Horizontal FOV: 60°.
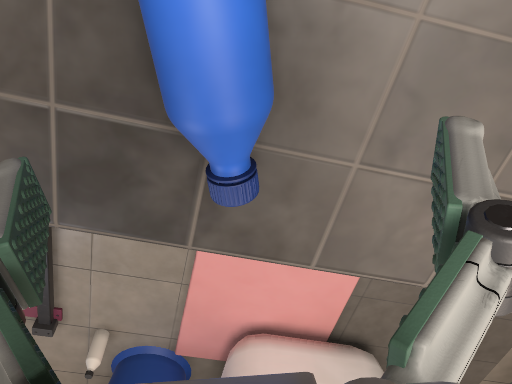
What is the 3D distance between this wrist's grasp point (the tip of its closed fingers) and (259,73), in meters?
0.057

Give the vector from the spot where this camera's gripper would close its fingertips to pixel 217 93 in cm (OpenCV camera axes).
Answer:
(-0.9, -3.3, 3.2)

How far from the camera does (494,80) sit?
24.4 centimetres

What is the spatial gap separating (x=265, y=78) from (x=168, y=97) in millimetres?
44

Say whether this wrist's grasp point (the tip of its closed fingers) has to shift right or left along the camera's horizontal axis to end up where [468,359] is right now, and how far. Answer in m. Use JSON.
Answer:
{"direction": "right", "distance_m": 0.049}

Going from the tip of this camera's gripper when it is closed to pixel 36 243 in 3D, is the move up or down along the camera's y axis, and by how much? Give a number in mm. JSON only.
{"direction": "down", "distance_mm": 25}

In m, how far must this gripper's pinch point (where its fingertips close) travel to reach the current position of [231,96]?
0.047

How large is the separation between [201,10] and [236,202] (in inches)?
4.04

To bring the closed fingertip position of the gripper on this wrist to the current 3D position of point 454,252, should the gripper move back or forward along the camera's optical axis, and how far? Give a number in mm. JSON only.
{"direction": "back", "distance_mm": 61}

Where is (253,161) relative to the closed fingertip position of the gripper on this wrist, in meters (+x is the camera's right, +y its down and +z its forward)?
(0.006, -0.007, 0.086)

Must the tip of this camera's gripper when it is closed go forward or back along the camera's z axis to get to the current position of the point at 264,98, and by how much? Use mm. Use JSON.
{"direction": "forward", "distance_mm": 46}

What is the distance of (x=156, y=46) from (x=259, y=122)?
0.056 meters

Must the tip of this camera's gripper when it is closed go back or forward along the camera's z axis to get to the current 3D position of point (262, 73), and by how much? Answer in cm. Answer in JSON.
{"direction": "forward", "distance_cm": 3.9}

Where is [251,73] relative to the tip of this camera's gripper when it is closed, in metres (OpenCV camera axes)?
(0.006, -0.042, 0.034)

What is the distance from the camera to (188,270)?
1475mm

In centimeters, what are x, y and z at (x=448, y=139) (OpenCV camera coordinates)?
(5.8, -1.6, 13.5)

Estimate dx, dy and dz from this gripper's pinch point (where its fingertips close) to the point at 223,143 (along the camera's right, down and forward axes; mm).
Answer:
(-7, -14, 52)

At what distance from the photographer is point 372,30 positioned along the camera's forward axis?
228 millimetres

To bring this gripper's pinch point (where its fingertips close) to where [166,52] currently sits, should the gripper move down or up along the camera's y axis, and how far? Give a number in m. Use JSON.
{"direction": "up", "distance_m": 0.048}

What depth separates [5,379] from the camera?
0.088 meters
